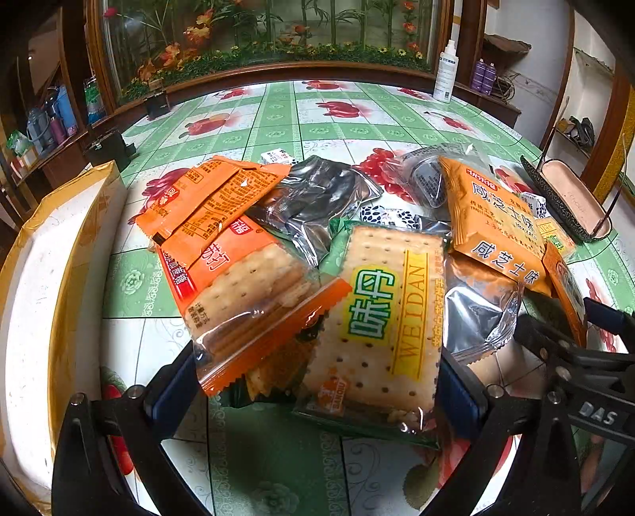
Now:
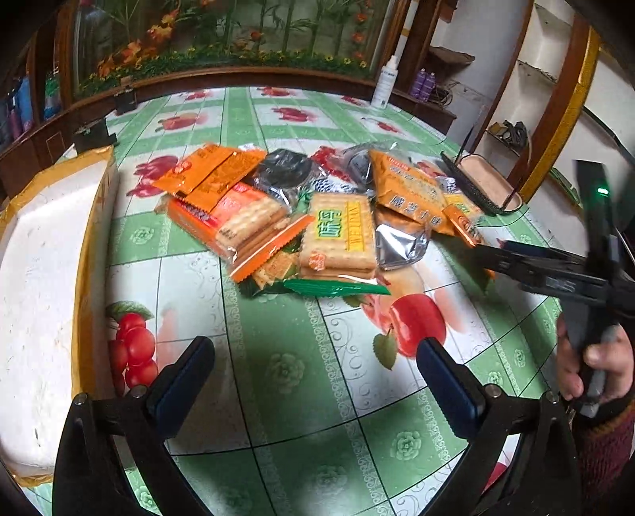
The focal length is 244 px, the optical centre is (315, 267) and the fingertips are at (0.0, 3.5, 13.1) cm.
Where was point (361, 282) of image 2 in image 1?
[403, 431]
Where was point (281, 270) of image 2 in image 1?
[284, 373]
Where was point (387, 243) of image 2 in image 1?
[459, 318]
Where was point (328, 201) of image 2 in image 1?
[375, 248]
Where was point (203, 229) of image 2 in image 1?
[176, 297]
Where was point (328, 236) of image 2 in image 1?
[363, 335]
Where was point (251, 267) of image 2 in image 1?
[232, 375]
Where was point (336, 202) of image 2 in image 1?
[389, 251]
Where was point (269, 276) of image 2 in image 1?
[264, 382]
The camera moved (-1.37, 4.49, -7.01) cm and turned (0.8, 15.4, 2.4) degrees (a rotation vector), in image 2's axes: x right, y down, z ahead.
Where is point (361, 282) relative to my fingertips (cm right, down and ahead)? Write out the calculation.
Same point in image 1: (403, 431)
Lens distortion: too large to triangulate
Depth by eye ≈ 14.6 cm
Right of the camera = (x − centre x) × depth ÷ focal length = (361 − 315) × 14.6 ÷ 244 = 2.8 cm
Down from the camera = (y − centre y) × depth ÷ focal length = (282 − 267) × 14.6 ÷ 244 = 0.9 cm
From the fingertips = (right, down, depth) − fingertips = (2.8, 0.9, 14.6) − (0.0, 3.5, 13.1) = (2.8, -2.6, 1.5) cm
Would the fingertips close on that exact spot? no
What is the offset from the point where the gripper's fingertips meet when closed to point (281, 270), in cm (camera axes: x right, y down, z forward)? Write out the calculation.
Same point in image 1: (284, 373)
Lens distortion: small
Corrected for the turn = (284, 373) rotated by (-0.8, -15.4, -2.4) degrees = (218, 388)
Parallax in y = 388 − 270 = 118 px
Pixels from centre = 388 − 267 = 121 px
Depth = (focal length × move down − pixels from centre × move ahead) ÷ parallax = (244 × 4.49 − 121 × (-7.01)) ÷ 118 = (1095.56 − (-848.21)) ÷ 118 = 1943.77 ÷ 118 = 16.5 cm
Right of the camera = (x − centre x) × depth ÷ focal length = (281 − 315) × 16.5 ÷ 244 = -2.3 cm
Down from the camera = (y − centre y) × depth ÷ focal length = (270 − 267) × 16.5 ÷ 244 = 0.2 cm
From the fingertips = (right, down, depth) − fingertips = (-2.3, 0.2, 16.5) − (0.0, 3.5, 13.1) = (-2.3, -3.3, 3.4) cm
Would the fingertips close on that exact spot? no
